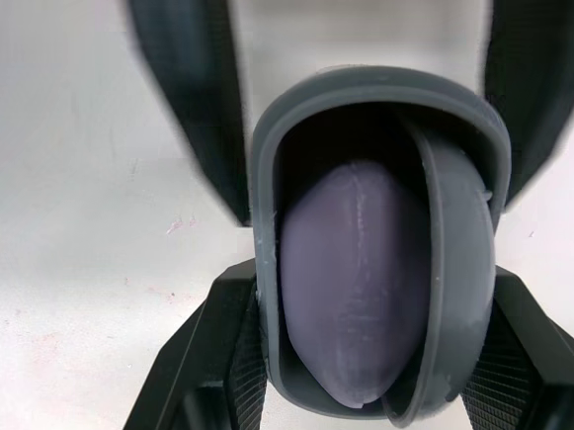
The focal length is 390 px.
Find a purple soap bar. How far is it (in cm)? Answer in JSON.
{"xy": [354, 256], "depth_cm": 5.8}
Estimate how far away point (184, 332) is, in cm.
6.4
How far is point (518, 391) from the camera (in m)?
0.060
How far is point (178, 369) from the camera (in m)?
0.060
